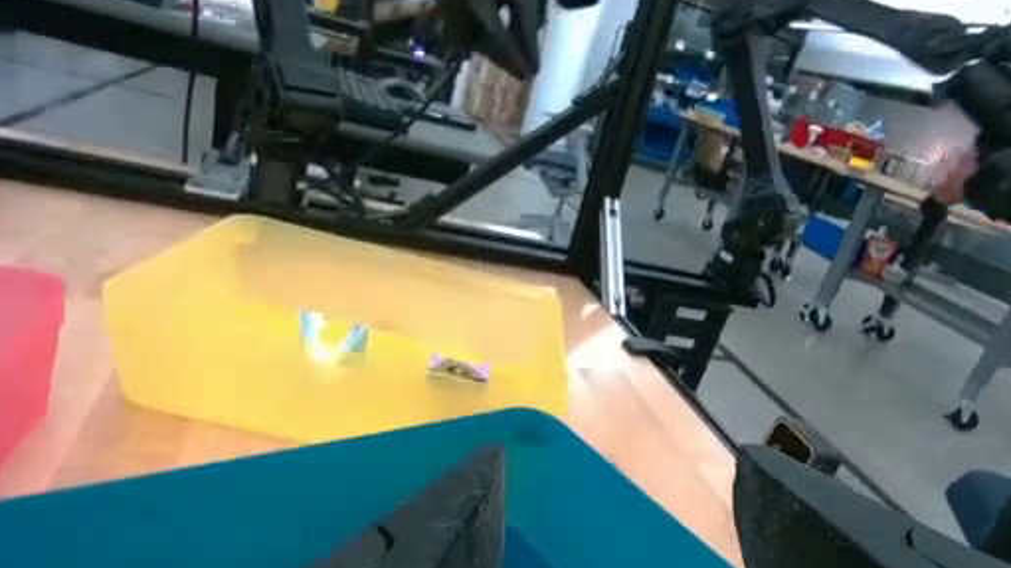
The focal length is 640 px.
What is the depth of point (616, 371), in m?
0.588
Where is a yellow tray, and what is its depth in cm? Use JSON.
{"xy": [277, 276], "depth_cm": 50.1}
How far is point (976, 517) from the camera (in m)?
1.191
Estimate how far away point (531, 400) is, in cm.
38.7
